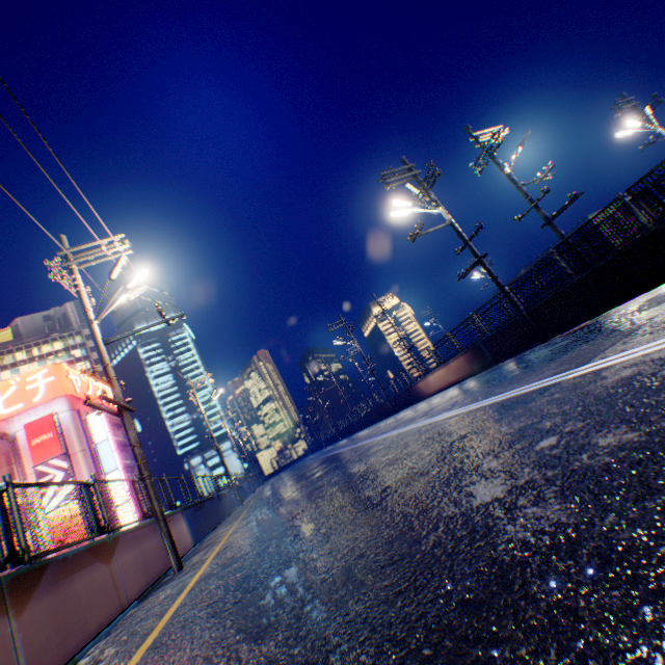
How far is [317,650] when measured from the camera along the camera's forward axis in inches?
63.1

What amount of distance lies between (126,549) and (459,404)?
26.3ft

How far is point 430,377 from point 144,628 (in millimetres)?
19260

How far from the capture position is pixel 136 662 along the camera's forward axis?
116 inches

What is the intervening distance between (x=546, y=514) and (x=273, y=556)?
131 inches

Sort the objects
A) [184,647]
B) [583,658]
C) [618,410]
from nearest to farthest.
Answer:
[583,658], [618,410], [184,647]

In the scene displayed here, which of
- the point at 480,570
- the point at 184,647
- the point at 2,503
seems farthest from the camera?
the point at 2,503

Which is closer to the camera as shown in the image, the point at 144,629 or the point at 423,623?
the point at 423,623

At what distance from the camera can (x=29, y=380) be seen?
3494 centimetres

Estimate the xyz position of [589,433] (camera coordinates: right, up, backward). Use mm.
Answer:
(1758, -693, -2273)

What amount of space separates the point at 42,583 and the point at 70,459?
37.4 meters

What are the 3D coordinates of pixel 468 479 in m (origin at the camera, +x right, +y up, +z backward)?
(1.12, -1.21, -2.74)

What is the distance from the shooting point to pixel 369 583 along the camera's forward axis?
1.97 m

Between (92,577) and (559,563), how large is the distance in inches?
281

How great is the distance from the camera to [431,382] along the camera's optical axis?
2142 cm

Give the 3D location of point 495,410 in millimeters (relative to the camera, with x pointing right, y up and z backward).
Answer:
(2411, -1163, -4930)

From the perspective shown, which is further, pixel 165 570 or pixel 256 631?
pixel 165 570

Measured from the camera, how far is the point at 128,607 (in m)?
5.86

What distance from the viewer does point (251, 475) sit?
52.4m

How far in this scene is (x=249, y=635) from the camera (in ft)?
7.18

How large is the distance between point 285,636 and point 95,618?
5.35 m

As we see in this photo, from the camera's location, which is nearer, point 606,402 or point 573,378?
point 606,402

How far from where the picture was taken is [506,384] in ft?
22.9
